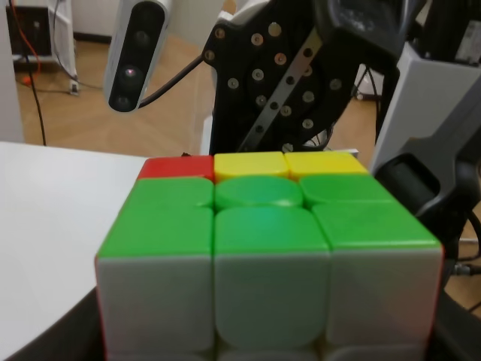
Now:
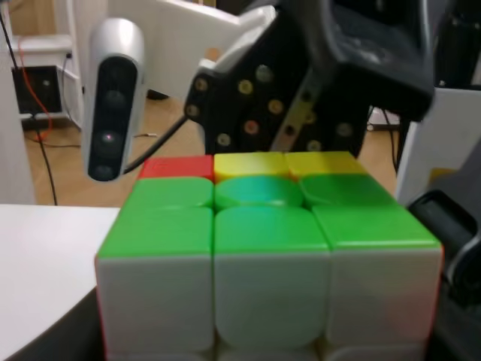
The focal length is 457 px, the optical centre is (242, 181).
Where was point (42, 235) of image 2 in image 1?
[37, 170]
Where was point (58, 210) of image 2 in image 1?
[53, 148]
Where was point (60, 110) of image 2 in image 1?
[50, 54]
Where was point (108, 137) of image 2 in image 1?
[130, 71]
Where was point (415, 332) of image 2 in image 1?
on the gripper
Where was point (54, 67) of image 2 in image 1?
[46, 8]
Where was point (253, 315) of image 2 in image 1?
moved
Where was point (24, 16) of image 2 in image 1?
out of view
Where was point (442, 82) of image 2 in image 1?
[427, 53]
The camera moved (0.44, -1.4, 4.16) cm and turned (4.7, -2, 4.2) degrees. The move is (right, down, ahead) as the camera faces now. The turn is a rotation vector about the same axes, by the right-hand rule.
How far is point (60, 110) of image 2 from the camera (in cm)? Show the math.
Same point in image 1: (50, 54)
Lens distortion: small
Corrected for the turn = (50, 54) rotated by (-4.7, 2, -4.2) degrees = (65, 108)
Disparity in x = 65 - 60 = 5 px, too small to triangulate
Estimated depth ≈ 230.5 cm
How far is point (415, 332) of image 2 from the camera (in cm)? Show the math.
Same point in image 1: it moves with the camera, so can't triangulate
Estimated depth ≈ 7.8 cm
